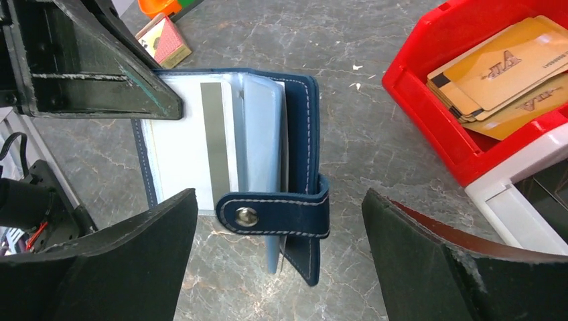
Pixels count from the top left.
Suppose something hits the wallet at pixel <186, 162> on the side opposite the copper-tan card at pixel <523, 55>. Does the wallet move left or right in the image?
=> Right
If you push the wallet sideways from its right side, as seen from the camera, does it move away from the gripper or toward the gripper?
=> Away from the gripper
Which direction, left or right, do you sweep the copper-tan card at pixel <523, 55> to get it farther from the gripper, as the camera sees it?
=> Right
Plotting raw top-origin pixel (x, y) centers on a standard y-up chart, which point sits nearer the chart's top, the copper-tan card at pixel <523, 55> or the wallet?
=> The wallet
